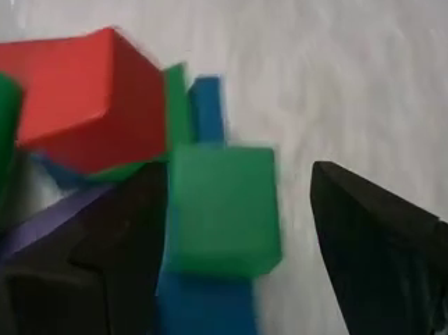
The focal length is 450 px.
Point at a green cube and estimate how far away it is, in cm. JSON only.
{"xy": [223, 177], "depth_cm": 12.1}
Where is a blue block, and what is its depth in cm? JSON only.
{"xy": [203, 93], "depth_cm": 14.9}
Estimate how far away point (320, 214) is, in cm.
9.6
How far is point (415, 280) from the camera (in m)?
0.062
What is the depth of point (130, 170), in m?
0.136
